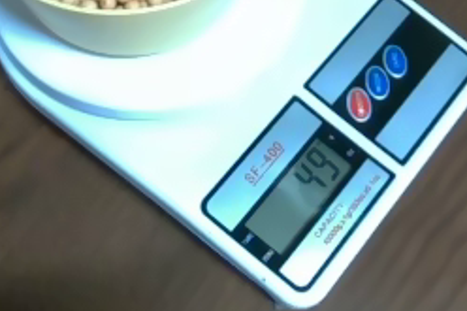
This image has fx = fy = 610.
left or right: which way should the bowl seen at column 145, row 27 move to be centred horizontally in the shot?

right

Compared to the scale seen at column 275, row 125, which way vertically is the display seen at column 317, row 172 in the image, down or up?

down

With the scale seen at column 275, row 125 as the goal, is the required motion of the bowl seen at column 145, row 27 to the left or to the right in the image?

right

To reach the scale seen at column 275, row 125 in this image, which way should the bowl seen at column 145, row 27 go vertically?

down

Judging by the photo, is the display more to the left or more to the right than the bowl seen at column 145, row 27?

right

With the gripper camera view in mind, would the display be narrower than 37mm? (Y/N)

Y

